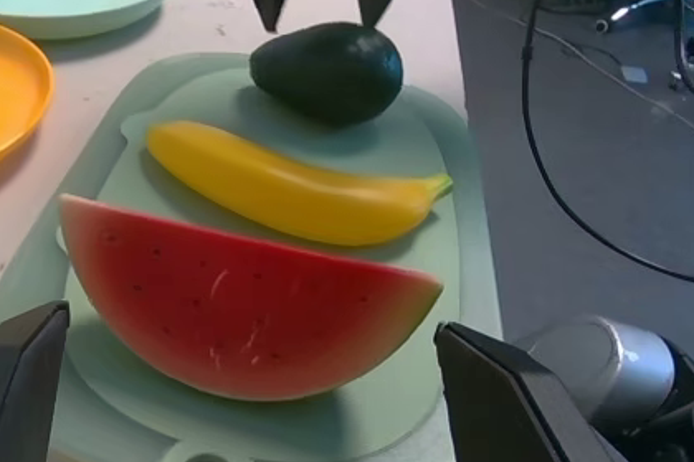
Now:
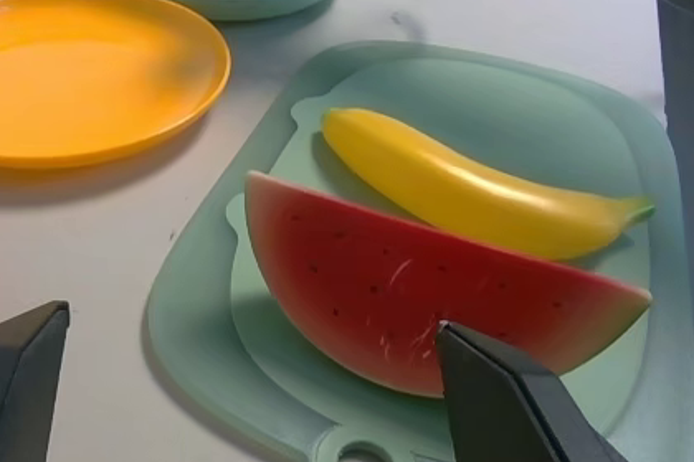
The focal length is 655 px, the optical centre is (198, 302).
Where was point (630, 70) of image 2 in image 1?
[432, 69]
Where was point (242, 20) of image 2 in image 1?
[67, 38]
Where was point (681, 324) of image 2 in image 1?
[488, 301]
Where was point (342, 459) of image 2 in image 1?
out of view
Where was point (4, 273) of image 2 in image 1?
out of view
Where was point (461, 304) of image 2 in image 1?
[279, 308]
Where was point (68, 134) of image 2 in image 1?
out of view
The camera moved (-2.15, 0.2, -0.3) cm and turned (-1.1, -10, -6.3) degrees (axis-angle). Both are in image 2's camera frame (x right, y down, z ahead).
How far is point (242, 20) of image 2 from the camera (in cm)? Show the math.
Match in image 1: (67, 38)
Lens distortion: small
Corrected for the turn = (67, 38) rotated by (1.1, 10, 6.3) degrees = (212, 21)
Shift in x = 212 - 242 = -30 px
Pixels from centre = 212 - 198 = 14 px
Depth = (focal length * move right - pixels from centre * move ahead) / shift = (655 * (-2.15) - 14 * (-0.3)) / (-30) = (-1408.25 - (-4.2)) / (-30) = -1404.05 / (-30) = 46.8 cm
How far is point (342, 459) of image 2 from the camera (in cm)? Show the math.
Match in image 1: out of view, so can't triangulate
Estimated depth ≈ 22.5 cm
